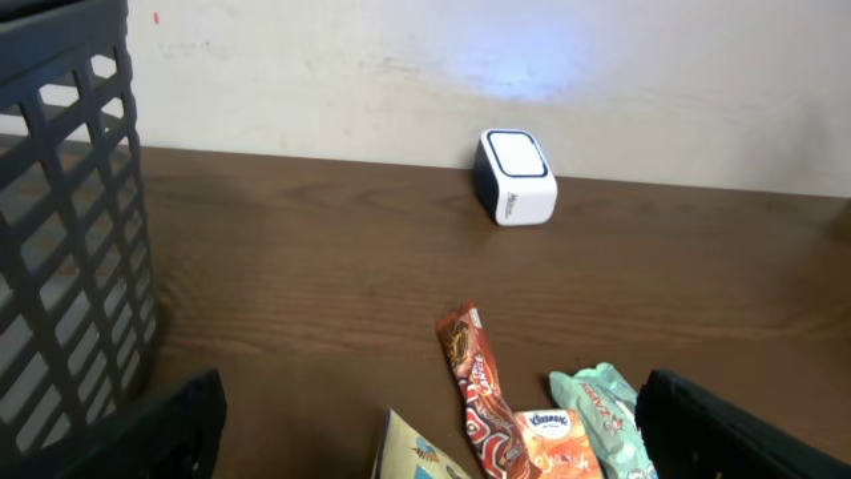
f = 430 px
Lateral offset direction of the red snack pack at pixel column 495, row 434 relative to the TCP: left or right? Right, judging by the image.
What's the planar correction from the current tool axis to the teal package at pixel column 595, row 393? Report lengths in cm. You'd move 13.1 cm right and 18.5 cm down.
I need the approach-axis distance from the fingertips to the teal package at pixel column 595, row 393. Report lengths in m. Around 0.181 m forward.
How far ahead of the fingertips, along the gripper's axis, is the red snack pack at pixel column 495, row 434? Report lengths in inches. Approximately 5.7 in.
